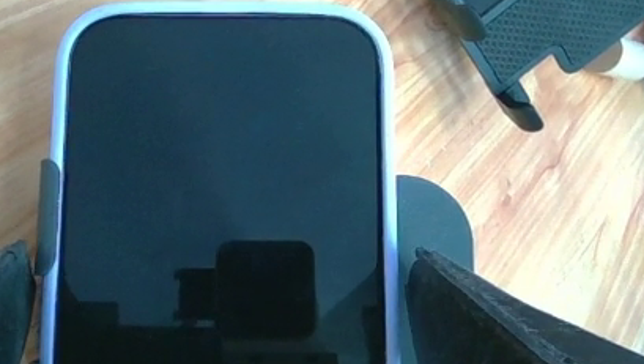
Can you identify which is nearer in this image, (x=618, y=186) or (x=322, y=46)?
(x=322, y=46)

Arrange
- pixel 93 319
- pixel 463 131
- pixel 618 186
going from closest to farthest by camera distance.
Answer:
pixel 93 319 → pixel 463 131 → pixel 618 186

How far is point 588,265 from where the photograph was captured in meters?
0.413

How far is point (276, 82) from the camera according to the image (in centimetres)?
13.7

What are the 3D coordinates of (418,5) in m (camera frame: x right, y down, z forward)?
(0.040, -0.076, 0.300)

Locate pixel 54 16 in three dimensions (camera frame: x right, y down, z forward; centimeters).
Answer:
(-7.1, -4.4, 17.2)

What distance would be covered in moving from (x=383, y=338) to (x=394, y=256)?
0.016 meters

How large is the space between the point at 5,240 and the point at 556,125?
315 mm

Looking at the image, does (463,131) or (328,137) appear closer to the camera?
(328,137)

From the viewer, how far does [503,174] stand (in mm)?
345

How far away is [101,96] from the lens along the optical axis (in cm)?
13.0

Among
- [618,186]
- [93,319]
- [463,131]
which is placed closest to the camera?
[93,319]

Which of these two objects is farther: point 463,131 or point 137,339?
point 463,131

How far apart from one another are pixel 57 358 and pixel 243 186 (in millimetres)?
49

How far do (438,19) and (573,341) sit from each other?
230 mm

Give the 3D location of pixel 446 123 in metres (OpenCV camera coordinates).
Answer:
(0.053, -0.026, 0.310)

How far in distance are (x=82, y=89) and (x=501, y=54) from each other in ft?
0.654

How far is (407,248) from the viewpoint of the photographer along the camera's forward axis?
0.498 ft

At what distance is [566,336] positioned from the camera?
0.103m

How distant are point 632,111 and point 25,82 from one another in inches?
16.55

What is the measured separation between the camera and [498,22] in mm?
279

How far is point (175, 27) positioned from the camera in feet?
0.441

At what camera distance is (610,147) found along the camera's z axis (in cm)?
44.8
